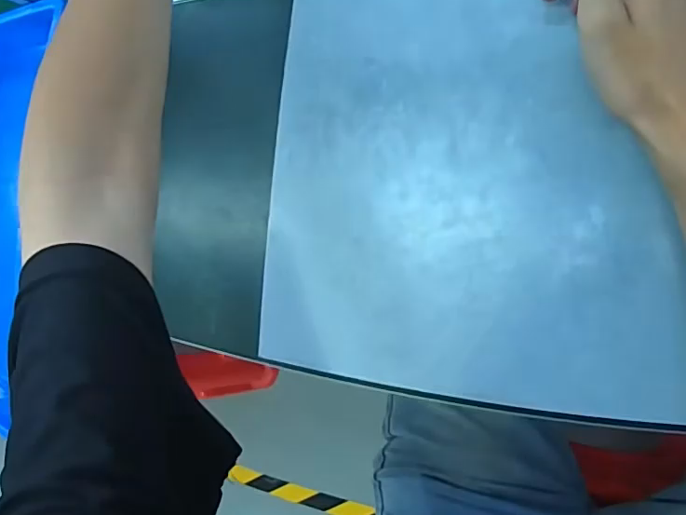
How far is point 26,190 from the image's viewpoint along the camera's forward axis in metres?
0.24

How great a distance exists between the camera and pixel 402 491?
20.87 inches

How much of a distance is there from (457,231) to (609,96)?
0.409 ft

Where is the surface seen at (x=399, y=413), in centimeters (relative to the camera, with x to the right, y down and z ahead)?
(5.5, 15.7, 55.7)

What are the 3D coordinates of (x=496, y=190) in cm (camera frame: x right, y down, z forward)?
(8.9, -3.8, 32.2)

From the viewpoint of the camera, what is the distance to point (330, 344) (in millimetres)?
372

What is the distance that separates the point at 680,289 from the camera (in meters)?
0.27

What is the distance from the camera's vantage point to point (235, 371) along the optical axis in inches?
51.99

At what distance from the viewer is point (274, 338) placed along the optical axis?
39.1cm

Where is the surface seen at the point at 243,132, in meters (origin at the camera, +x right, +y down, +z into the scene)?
(-0.080, -0.099, 0.444)

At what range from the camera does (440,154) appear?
33.6 cm

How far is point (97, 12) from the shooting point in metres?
0.26

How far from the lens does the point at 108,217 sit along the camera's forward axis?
0.24m
